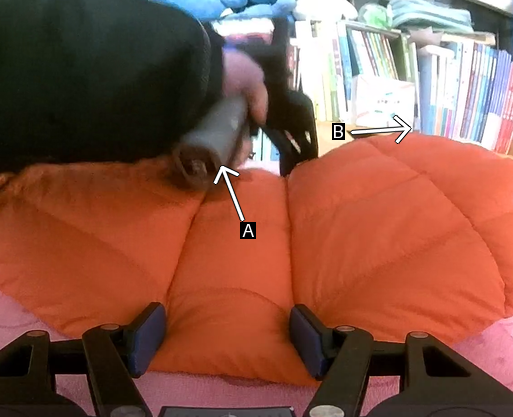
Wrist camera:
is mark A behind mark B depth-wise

No.

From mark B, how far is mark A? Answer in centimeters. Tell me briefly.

Around 51.1 centimeters.

